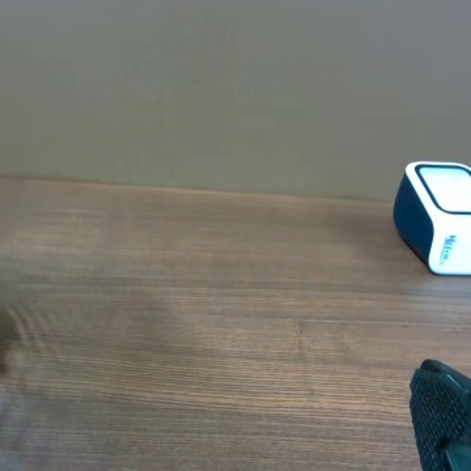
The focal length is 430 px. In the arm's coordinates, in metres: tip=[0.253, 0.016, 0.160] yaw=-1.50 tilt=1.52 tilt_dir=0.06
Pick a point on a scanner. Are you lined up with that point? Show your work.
Scanner: pixel (452, 217)
Going straight down, the gripper lands: below the image
Offset right in the image ≈ 0.278 m
Offset up in the image ≈ 0.330 m
Image right, in the arm's axes = (cos(yaw), sin(yaw)) = (cos(-1.50), sin(-1.50)) = (0.071, -0.997)
Image up, in the arm's axes = (-sin(yaw), cos(yaw)) = (0.997, 0.071)
Move = offset right × image right + offset up × image up = 0.278 × (0.071, -0.997) + 0.330 × (0.997, 0.071) = (0.349, -0.254) m
Target = tip + move = (0.253, 0.016) + (0.349, -0.254) = (0.602, -0.238) m
Length of the move = √(0.349² + (-0.254)²) = 0.432 m
Lined up (within 0.02 m)? 0.432 ≥ 0.02, so no
